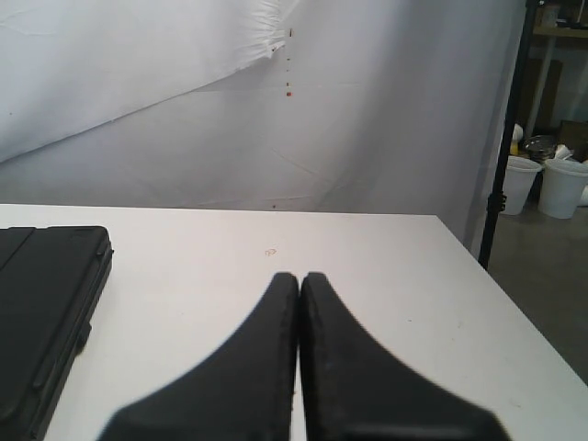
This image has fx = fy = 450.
The z-distance from the camera to the spot at pixel (502,165) is 990 mm.
The z-distance from the camera to the spot at pixel (161,128) is 926 mm.
The z-distance from the camera to the spot at pixel (118,252) is 570 mm.
The z-distance from the camera to the spot at pixel (463,249) is 652 mm.
The z-distance from the camera to the spot at pixel (412,195) is 1041 mm.
The z-distance from the camera to the spot at pixel (261,323) is 88 mm.
